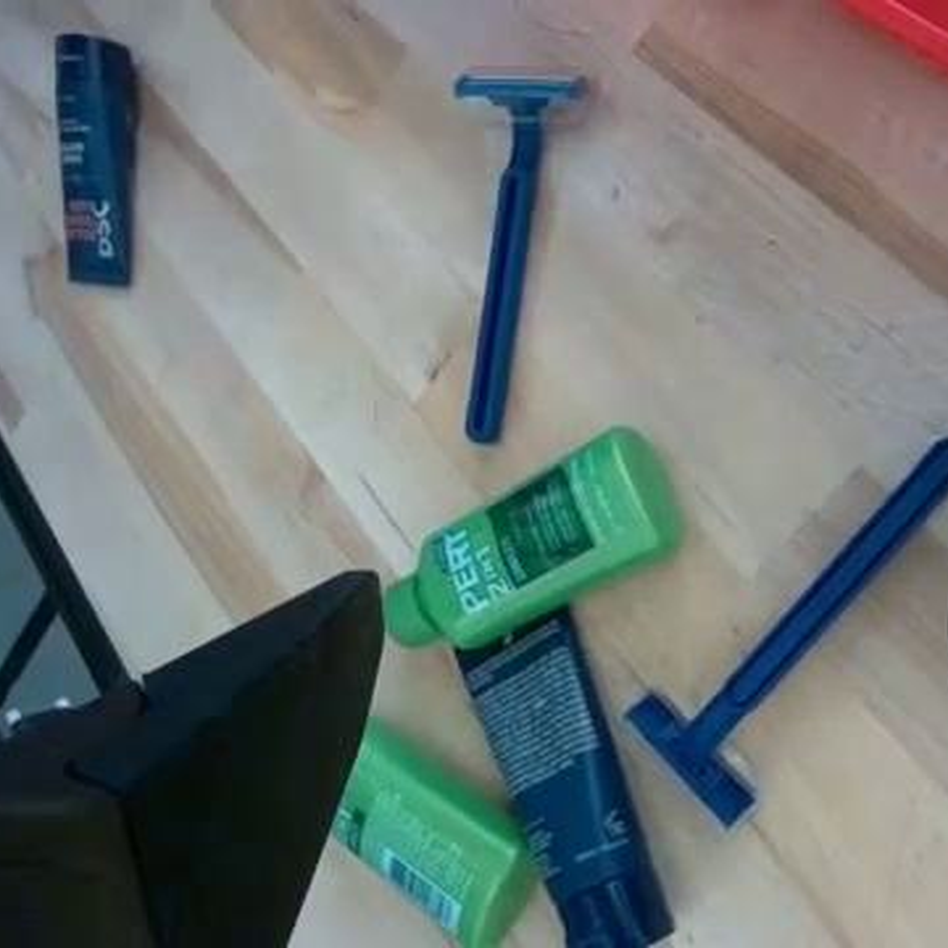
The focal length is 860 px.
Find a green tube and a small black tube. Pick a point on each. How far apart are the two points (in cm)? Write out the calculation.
Green tube: pixel (585, 525), depth ≈ 22.8 cm
Small black tube: pixel (525, 672), depth ≈ 25.6 cm
Offset across the image ≈ 5.0 cm
Depth offset = 25.6 - 22.8 = 2.8 cm
Total distance = √(offset across the image² + depth offset²) = √(5.0² + 2.8²) = 5.7 cm
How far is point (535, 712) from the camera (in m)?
0.250
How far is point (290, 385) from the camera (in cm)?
32.4
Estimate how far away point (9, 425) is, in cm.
42.0
